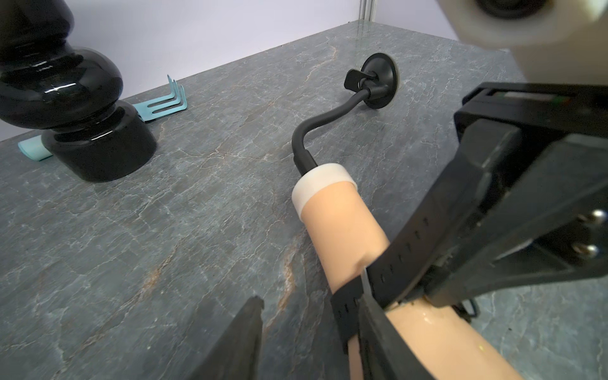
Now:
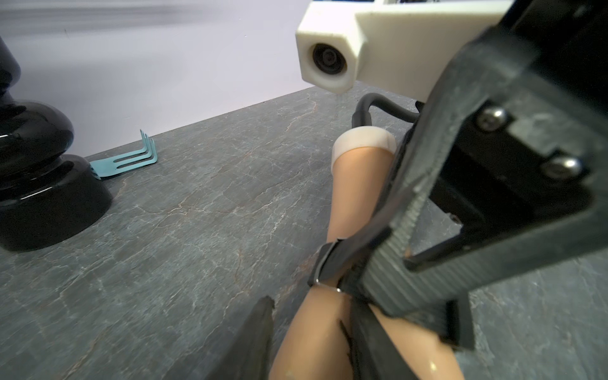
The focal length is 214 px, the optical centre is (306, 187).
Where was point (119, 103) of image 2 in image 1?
[142, 45]
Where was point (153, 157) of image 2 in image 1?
[183, 103]
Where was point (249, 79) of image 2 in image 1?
[266, 19]
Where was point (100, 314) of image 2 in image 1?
[173, 230]
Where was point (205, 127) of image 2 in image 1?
[226, 73]
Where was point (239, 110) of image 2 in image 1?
[257, 55]
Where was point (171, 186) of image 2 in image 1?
[205, 133]
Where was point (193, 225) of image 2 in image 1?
[231, 168]
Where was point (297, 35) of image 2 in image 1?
moved
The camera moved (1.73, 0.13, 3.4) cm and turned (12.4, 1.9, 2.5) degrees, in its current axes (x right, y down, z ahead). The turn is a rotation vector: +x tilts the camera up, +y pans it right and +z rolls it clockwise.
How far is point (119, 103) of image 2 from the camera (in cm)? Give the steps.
Match in image 1: (142, 45)
Lens distortion: small, but non-square pixels can throw off triangulation
Estimated depth ~ 38.1 cm
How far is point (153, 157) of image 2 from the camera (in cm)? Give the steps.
Match in image 1: (183, 103)
Lens distortion: small
Corrected for the turn = (183, 103) rotated by (-12.4, -1.9, -2.5) degrees = (178, 157)
Parallax in x = 178 - 153 = 25 px
Pixels from centre = 178 - 306 = -128 px
Depth = (focal length * move right - pixels from centre * move ahead) / parallax = (214 * 1.73 - (-128) * 3.4) / 25 = (370.22 - (-435.2)) / 25 = 805.42 / 25 = 32.2 cm
